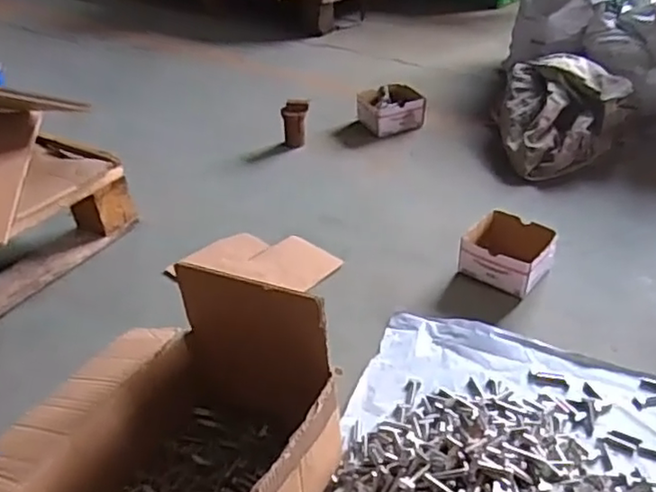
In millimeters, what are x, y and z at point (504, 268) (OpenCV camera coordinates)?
(335, 42, 1170)

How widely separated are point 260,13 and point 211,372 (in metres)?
2.043

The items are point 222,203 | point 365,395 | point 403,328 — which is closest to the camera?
point 365,395

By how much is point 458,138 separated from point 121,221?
0.935m

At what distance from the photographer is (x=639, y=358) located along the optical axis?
1.068m

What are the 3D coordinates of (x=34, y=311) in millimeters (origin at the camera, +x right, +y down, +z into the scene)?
(-560, 125, 1232)

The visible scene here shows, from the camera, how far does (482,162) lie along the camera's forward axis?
1645mm

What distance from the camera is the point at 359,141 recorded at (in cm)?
183.5

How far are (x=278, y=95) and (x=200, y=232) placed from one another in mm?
782

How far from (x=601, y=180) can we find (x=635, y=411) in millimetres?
810

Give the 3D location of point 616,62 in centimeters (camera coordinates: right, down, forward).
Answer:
(84.8, -53.8, 179.3)

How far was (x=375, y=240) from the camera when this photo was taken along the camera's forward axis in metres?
1.378

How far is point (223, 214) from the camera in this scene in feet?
4.882

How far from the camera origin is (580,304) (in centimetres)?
118.1

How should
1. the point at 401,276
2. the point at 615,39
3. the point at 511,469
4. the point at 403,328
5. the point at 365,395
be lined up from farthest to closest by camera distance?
the point at 615,39, the point at 401,276, the point at 403,328, the point at 365,395, the point at 511,469

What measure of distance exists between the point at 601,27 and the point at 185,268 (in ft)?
5.092

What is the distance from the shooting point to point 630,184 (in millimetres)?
1573

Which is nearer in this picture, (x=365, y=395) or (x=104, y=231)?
(x=365, y=395)

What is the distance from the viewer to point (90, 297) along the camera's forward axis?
50.39 inches

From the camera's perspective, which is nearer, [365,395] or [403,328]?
[365,395]

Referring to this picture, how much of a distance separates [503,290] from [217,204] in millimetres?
718

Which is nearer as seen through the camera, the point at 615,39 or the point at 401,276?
the point at 401,276

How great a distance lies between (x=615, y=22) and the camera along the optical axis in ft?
5.954
